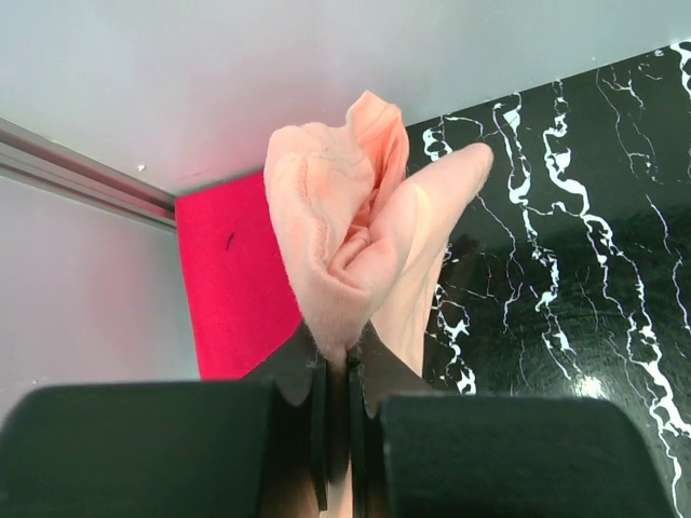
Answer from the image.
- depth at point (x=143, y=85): 302 mm.
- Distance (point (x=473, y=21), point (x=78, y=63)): 273 mm.
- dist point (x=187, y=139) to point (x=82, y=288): 159 mm.
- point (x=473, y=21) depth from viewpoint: 305 mm.
